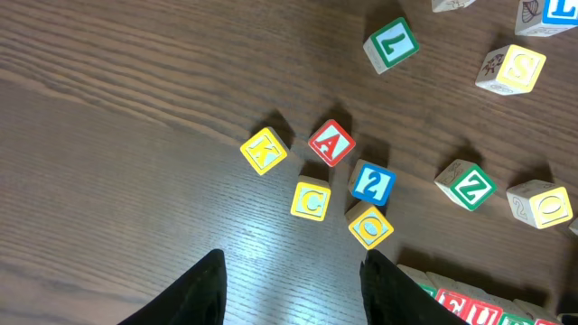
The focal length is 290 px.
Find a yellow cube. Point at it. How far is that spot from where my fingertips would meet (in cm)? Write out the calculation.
Where the fingertips would meet: at (288, 266), depth ≈ 9.5 cm
Yellow cube: at (264, 150), depth ≈ 24.7 cm
Ahead = object depth - fingertip depth = 24.7 - 9.5 = 15.2 cm
Right of the fingertips ≈ -2.2 cm
Down from the fingertips ≈ -4.4 cm
Straight-line distance = sqrt(ahead^2 + right^2 + down^2) = sqrt(15.2^2 + (-2.2)^2 + (-4.4)^2) = 16.0 cm
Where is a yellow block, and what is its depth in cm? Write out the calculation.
Position in the image: (370, 227)
Edge pixels: (353, 208), (381, 240)
Size in pixels = sqrt((381 - 353)^2 + (240 - 208)^2) = 43 px
Real size ≈ 3.6 cm
Depth = focal length * real size / size in pixels = 290 * 3.6 / 43 = 24.3 cm
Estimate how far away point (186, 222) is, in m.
0.292
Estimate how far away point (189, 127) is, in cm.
27.8
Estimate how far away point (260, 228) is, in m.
0.289
